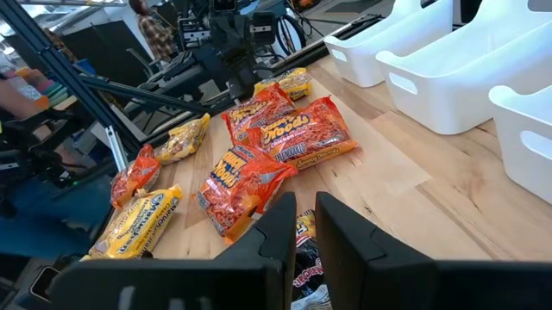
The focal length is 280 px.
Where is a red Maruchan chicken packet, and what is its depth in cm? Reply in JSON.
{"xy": [238, 189], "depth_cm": 31.8}
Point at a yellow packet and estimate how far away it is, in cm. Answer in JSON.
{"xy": [129, 238], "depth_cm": 37.1}
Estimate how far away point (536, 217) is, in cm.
21.0
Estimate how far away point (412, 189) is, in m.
0.276
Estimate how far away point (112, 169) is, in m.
0.826
